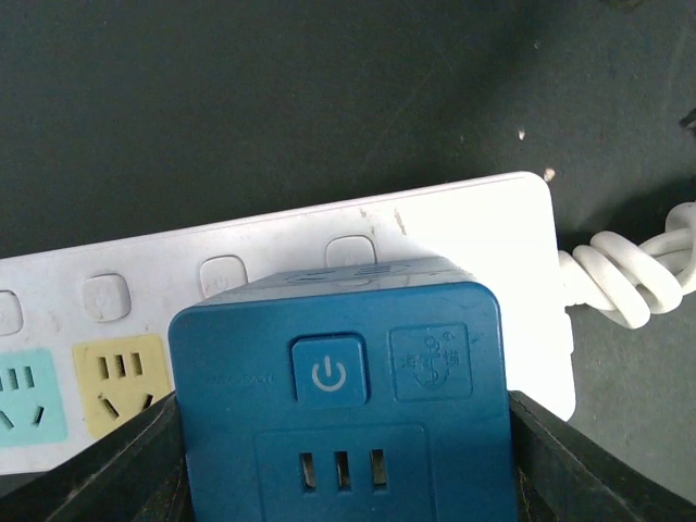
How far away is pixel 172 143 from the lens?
0.171 m

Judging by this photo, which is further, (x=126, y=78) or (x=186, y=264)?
(x=126, y=78)

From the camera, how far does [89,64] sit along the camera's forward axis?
0.175 meters

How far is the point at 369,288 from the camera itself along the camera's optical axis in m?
0.075

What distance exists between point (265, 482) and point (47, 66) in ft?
0.638

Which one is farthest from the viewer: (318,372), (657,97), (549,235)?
(657,97)

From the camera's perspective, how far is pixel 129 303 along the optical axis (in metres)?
0.144

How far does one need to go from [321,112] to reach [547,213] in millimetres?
89

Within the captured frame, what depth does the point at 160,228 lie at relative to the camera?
17.3 cm

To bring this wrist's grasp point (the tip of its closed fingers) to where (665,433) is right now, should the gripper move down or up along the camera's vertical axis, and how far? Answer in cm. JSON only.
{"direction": "down", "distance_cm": 2.7}

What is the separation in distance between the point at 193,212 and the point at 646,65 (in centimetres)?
17.4

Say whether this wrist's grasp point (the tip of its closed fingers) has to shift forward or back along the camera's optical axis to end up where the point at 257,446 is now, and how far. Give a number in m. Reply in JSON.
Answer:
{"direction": "back", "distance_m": 0.019}

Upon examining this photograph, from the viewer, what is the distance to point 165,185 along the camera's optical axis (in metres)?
0.172

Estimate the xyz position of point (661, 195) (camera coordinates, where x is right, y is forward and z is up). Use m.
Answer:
(0.109, 0.147, 0.024)

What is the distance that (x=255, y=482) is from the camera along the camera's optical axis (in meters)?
0.077

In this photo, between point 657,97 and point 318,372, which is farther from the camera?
point 657,97

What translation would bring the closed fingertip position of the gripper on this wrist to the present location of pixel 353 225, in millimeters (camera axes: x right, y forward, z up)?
(1, 35, 45)

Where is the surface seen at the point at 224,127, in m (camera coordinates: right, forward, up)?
(-0.049, 0.168, 0.054)

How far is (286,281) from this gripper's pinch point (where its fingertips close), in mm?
34

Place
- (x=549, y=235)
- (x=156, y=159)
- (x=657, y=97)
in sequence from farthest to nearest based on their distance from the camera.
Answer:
(x=156, y=159), (x=657, y=97), (x=549, y=235)

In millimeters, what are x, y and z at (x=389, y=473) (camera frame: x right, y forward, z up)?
(7, 74, -37)

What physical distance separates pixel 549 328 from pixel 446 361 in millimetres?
68

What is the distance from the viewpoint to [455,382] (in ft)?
0.238

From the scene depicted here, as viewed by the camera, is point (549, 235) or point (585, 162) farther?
point (585, 162)

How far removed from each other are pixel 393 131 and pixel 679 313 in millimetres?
120

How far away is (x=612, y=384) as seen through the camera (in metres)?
0.151

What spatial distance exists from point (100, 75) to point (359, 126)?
11.1 centimetres
